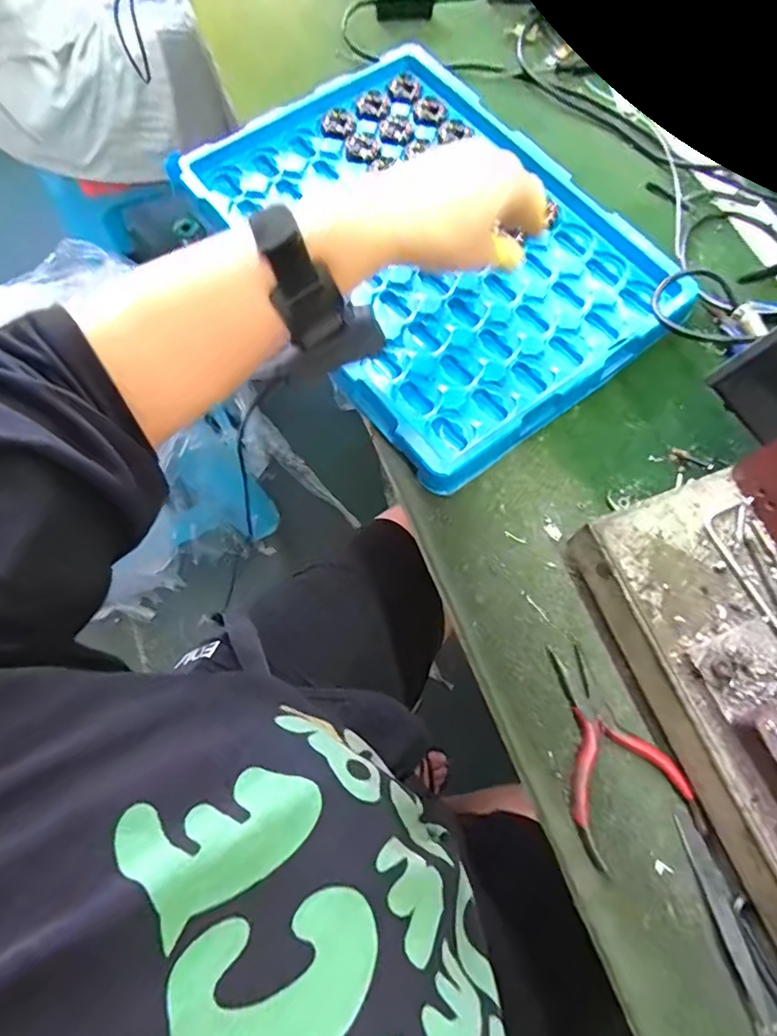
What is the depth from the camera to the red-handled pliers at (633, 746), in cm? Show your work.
Edges: (546, 649), (706, 835)
Physical size across the line of sight: about 14.9 cm
Size in pixels = sqrt((706 - 546)^2 + (835 - 649)^2) = 245 px
Focal length: about 520 px
Distance from the camera = focal length * physical size / size in pixels = 520 * 14.9 / 245 = 31.6 cm
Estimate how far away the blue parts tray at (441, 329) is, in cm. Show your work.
Edges: (314, 93), (575, 407)
Physical size across the line of sight: about 34.2 cm
Size in pixels = sqrt((575 - 314)^2 + (407 - 93)^2) = 408 px
Distance from the camera = focal length * physical size / size in pixels = 520 * 34.2 / 408 = 43.6 cm
